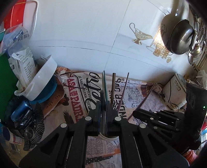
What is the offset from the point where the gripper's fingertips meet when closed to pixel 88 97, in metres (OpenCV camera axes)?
(-0.067, 0.028, 0.219)

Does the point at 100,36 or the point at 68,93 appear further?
the point at 68,93

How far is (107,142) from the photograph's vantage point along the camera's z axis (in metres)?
0.237

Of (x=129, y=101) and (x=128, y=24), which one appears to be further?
(x=129, y=101)

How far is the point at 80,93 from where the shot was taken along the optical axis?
0.350 m

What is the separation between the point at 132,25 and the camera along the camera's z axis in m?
0.232

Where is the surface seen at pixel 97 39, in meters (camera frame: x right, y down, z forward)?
(-0.025, -0.168, 0.269)

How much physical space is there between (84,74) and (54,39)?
0.678 feet

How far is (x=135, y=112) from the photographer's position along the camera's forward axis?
15.5 cm

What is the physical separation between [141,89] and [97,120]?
1.601 ft

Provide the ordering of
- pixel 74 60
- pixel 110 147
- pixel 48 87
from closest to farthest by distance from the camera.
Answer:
pixel 110 147 → pixel 48 87 → pixel 74 60

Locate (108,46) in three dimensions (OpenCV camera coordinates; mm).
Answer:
(18, -149, 299)

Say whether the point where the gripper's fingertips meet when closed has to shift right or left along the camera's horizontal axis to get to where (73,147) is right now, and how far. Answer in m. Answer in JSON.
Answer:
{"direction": "left", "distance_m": 0.022}

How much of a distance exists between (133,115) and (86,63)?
0.289m

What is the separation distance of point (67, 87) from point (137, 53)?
36.9 cm

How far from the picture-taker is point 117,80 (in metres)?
0.400

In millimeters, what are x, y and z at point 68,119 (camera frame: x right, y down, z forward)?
(-135, 137, 257)

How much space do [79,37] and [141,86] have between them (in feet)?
1.556

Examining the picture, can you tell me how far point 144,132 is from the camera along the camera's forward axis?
54 mm

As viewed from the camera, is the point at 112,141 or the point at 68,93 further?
the point at 68,93

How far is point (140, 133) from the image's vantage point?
0.180 ft

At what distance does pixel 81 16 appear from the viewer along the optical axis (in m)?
0.193

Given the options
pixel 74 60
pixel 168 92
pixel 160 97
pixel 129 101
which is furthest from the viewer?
pixel 160 97

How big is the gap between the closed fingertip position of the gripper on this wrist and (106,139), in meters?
0.122

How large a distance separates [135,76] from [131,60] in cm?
12.5

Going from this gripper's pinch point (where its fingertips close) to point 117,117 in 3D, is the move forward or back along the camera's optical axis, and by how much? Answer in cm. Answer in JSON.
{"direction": "back", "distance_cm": 5.3}

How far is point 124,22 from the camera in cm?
22.2
